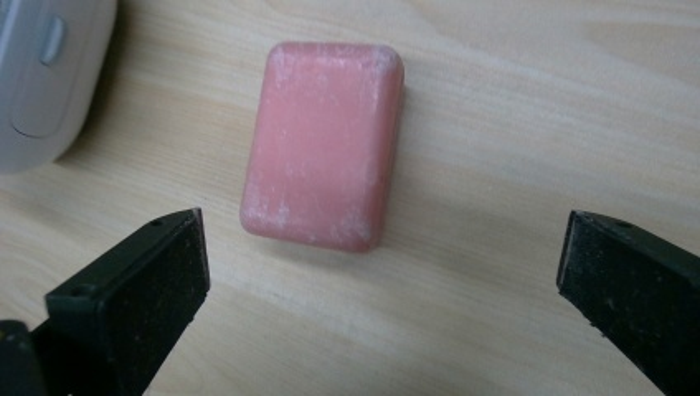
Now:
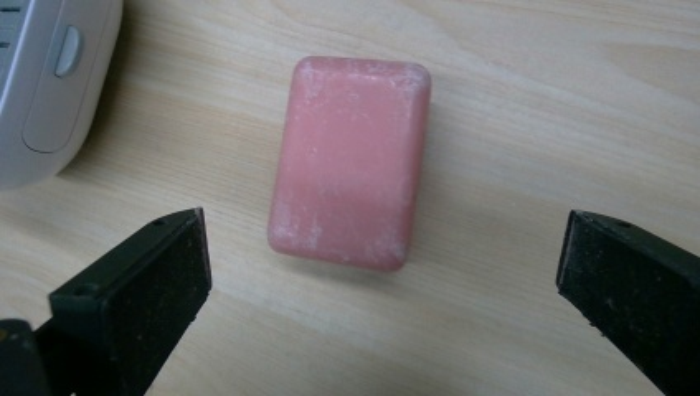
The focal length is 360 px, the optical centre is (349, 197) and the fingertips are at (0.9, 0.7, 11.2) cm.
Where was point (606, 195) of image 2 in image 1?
[586, 178]
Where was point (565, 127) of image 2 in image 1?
[544, 109]
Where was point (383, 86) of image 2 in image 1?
[350, 68]
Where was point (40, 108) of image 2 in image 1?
[28, 94]
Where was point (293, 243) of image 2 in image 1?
[262, 223]
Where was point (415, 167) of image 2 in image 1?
[382, 148]
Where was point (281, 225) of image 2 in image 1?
[251, 205]
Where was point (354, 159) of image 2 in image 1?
[321, 140]
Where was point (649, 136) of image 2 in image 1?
[632, 116]
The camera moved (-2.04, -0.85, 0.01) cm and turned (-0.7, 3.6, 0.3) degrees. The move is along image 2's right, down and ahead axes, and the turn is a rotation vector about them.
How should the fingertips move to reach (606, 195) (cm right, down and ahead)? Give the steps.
Match in image 1: (586, 178)
Lens distortion: small
Corrected for the turn = (586, 178) rotated by (0.7, -3.6, -0.3) degrees = (555, 173)
Parallax in x = 555 - 606 = -51 px
Pixels from centre = 555 - 349 = 206 px
Depth = (focal length * move right - pixels from centre * move ahead) / parallax = (360 * (-2.04) - 206 * 0.01) / (-51) = (-734.4 - 2.06) / (-51) = -736.46 / (-51) = 14.4 cm
Right of the camera = (x - centre x) * depth / focal length = (606 - 349) * 14.4 / 360 = 10.3 cm
Down from the camera = (y - centre y) * depth / focal length = (195 - 197) * 14.4 / 360 = -0.1 cm
From the fingertips = (right, down, depth) - fingertips = (10.3, -0.1, 14.4) - (0.9, 0.7, 11.2) = (9.4, -0.8, 3.2) cm
Is that point where the fingertips would close? no
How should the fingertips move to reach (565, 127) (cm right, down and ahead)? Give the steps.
Match in image 1: (544, 109)
Lens distortion: small
Corrected for the turn = (544, 109) rotated by (0.7, -3.6, -0.3) degrees = (516, 106)
Parallax in x = 516 - 565 = -49 px
Pixels from centre = 516 - 349 = 167 px
Depth = (focal length * move right - pixels from centre * move ahead) / parallax = (360 * (-2.04) - 167 * 0.01) / (-49) = (-734.4 - 1.67) / (-49) = -736.07 / (-49) = 15.0 cm
Right of the camera = (x - centre x) * depth / focal length = (565 - 349) * 15.0 / 360 = 9.0 cm
Down from the camera = (y - centre y) * depth / focal length = (127 - 197) * 15.0 / 360 = -2.9 cm
From the fingertips = (right, down, depth) - fingertips = (9.0, -2.9, 15.0) - (0.9, 0.7, 11.2) = (8.1, -3.6, 3.8) cm
Is that point where the fingertips would close? no
